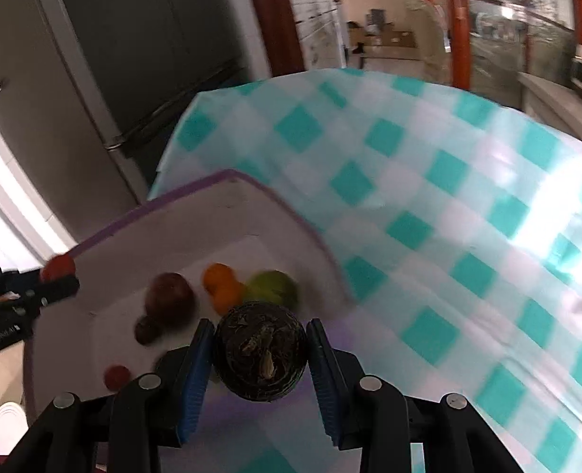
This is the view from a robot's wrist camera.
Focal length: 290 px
Question: Out of the surface at (466, 77) and the surface at (142, 126), which one is the farther away?
Answer: the surface at (466, 77)

Question: Is the surface at (393, 259) nearer the camera than the surface at (302, 32), or is it the reverse?
Answer: the surface at (393, 259)

Question: quick check: the surface at (220, 21) or the surface at (404, 197) closer to cam?
Answer: the surface at (404, 197)

Question: Give me the direct distance from the surface at (302, 32) to the surface at (393, 259). A rough figure will do.
Answer: 58 inches

Question: The surface at (144, 226) — depth? A rough figure will do.
Answer: 13 inches

Question: How far apart, point to point, are the surface at (220, 21) and the surface at (142, 126)? A rough figure will do.
Answer: 24 inches

Question: Report the point-to-point distance between the surface at (466, 77) and the surface at (144, 226). A rough figure will do.
Answer: 49 inches

